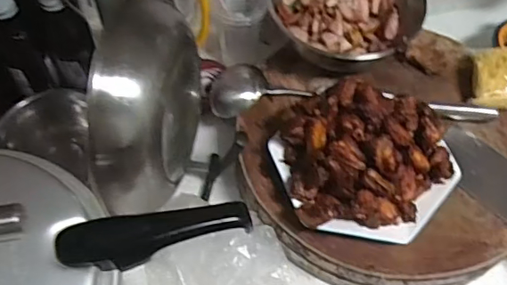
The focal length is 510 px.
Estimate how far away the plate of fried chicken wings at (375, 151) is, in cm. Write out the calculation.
Edges: (270, 161), (459, 162)
Actual size ≈ 25.8 cm
Size in pixels = √((459 − 270)² + (162 − 161)²) = 189 px
Depth = focal length × actual size / size in pixels = 510 × 25.8 / 189 = 69.6 cm
